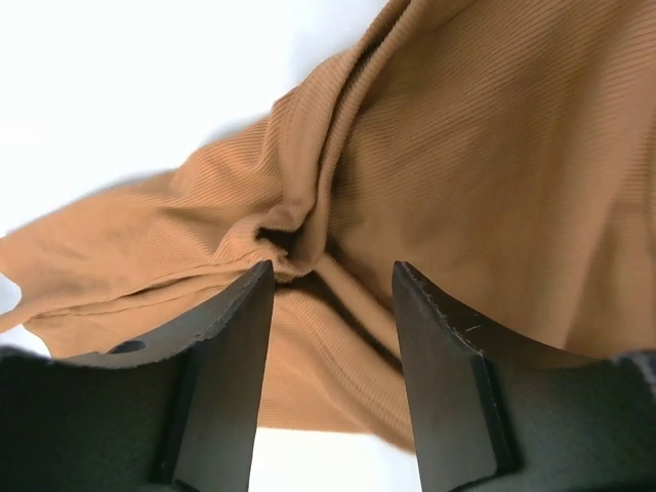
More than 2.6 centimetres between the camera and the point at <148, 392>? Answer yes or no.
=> Yes
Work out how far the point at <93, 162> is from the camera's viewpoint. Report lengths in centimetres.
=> I'd estimate 28.6 centimetres.
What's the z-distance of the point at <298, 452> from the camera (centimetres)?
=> 25.7 centimetres.
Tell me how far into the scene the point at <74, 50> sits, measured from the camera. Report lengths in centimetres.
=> It's roughly 26.7 centimetres from the lens.
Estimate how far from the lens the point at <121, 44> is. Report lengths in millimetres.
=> About 245 millimetres.
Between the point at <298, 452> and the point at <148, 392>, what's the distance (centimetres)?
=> My estimate is 22.2 centimetres.
